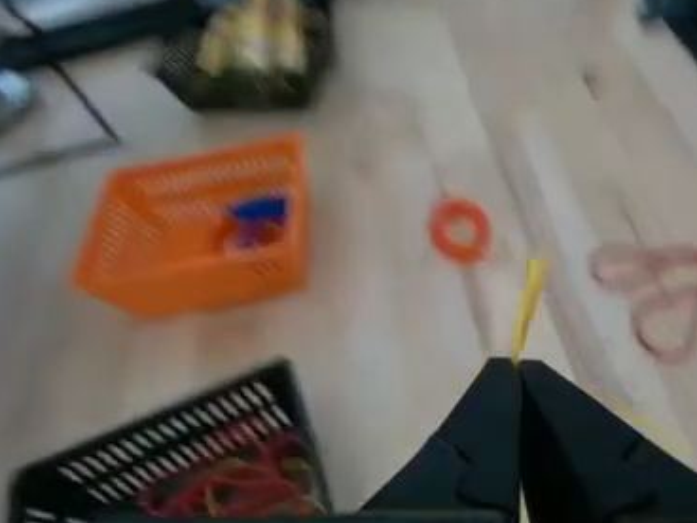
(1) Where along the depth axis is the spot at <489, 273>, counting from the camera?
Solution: Measured from the camera, the spot at <489, 273> is 16.0 in away.
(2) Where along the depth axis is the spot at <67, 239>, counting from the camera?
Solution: Measured from the camera, the spot at <67, 239> is 21.8 in away.
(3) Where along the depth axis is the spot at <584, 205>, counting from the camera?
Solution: Measured from the camera, the spot at <584, 205> is 16.5 in away.
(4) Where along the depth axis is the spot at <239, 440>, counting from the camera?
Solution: Measured from the camera, the spot at <239, 440> is 14.5 in away.
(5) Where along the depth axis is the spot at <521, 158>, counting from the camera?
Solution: Measured from the camera, the spot at <521, 158> is 18.3 in away.
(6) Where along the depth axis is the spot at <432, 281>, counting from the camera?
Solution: Measured from the camera, the spot at <432, 281> is 16.4 in away.
